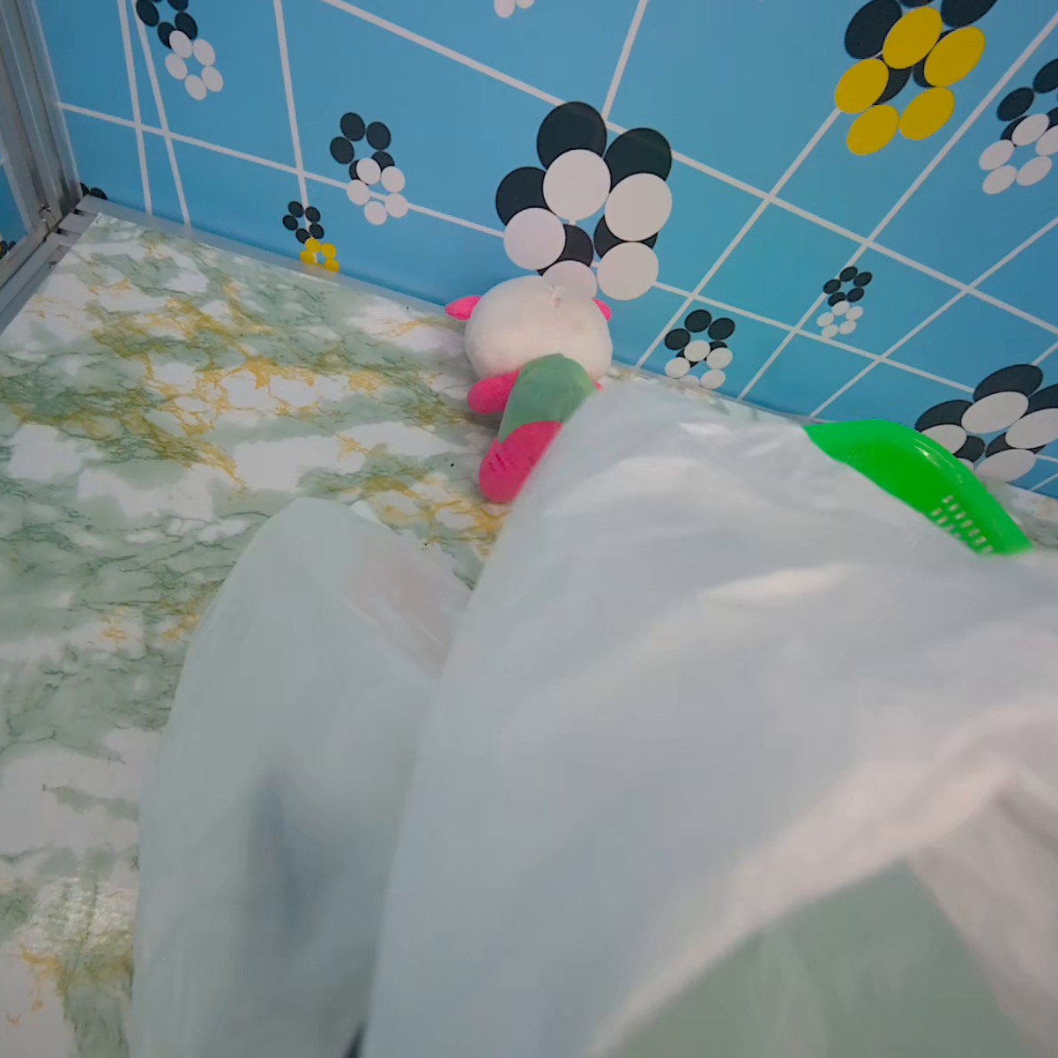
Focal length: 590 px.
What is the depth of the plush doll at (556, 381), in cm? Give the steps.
Actual size ~ 11.0 cm
Edges: (469, 398), (605, 372)
Size in the image = sqrt((605 - 469)**2 + (398 - 372)**2) = 138 px
Distance from the camera = focal length * actual size / size in the image = 590 * 11.0 / 138 = 47.0 cm
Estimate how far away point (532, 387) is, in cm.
43.6
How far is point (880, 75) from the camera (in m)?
0.417
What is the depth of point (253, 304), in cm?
50.1
